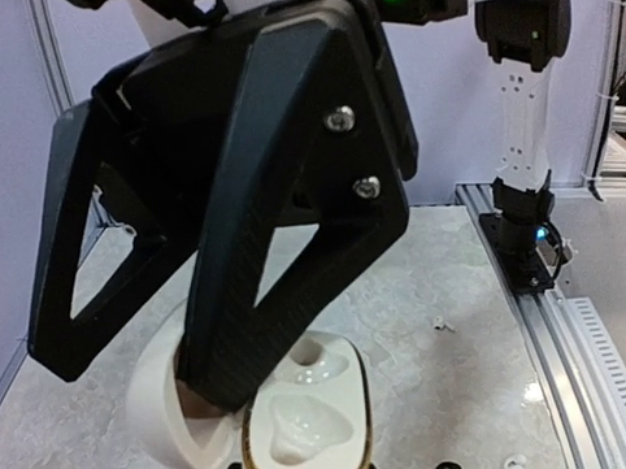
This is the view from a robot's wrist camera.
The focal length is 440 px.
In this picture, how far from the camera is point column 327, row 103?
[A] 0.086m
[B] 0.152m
A
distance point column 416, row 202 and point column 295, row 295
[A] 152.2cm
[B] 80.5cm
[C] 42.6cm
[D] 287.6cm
B
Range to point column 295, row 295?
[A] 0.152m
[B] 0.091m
B
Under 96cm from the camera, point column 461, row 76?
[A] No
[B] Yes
B
